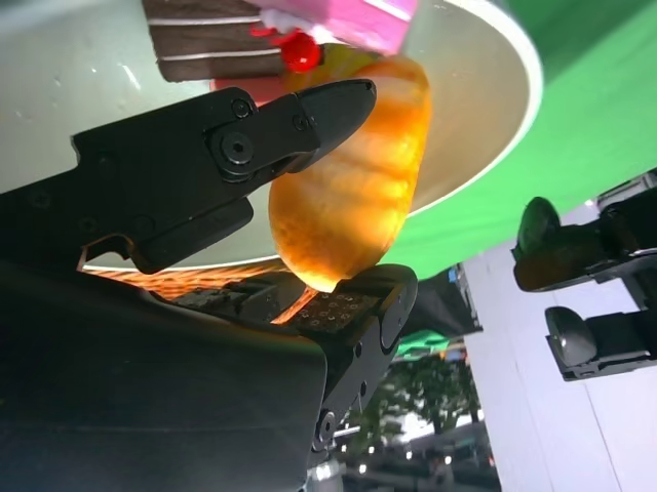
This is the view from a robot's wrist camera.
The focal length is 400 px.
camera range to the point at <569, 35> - 228 millimeters
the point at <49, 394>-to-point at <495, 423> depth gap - 2271 millimeters
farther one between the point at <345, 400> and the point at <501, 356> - the point at <501, 356>
